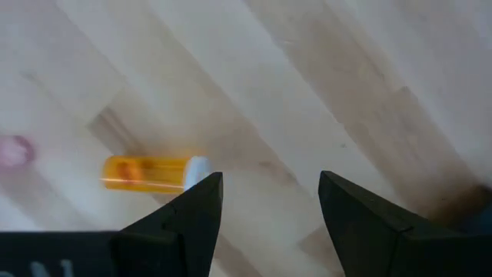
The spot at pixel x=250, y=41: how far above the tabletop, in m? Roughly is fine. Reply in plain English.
The spot at pixel x=250, y=41 is 0.00 m above the tabletop.
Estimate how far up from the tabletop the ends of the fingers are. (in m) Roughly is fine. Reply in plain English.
The fingertips are 0.05 m off the tabletop.
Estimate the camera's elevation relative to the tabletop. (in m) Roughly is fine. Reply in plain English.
The lens's height over the tabletop is 0.16 m.
